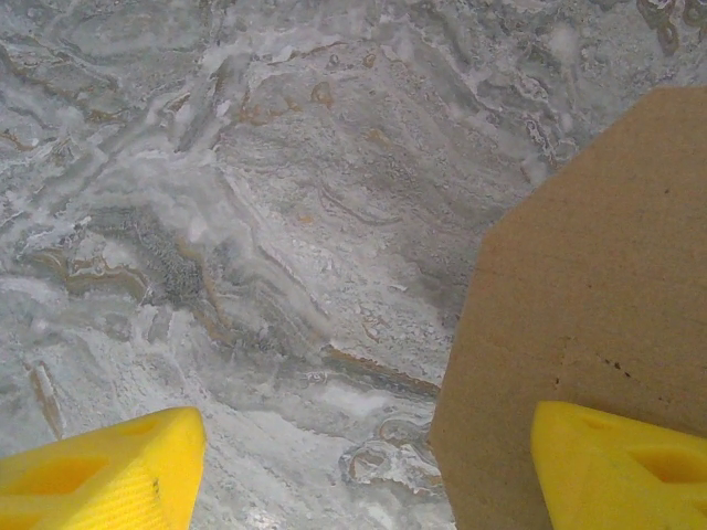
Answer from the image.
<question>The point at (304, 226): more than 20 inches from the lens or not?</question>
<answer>no</answer>
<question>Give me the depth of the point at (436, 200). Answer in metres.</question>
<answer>0.247 metres</answer>
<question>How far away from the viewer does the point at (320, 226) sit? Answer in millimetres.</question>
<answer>252 millimetres</answer>
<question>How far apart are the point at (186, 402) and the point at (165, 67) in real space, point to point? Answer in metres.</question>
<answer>0.206 metres</answer>
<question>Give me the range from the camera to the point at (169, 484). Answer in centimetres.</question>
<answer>7.8 centimetres</answer>
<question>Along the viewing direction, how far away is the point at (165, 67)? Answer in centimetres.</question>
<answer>26.9 centimetres</answer>
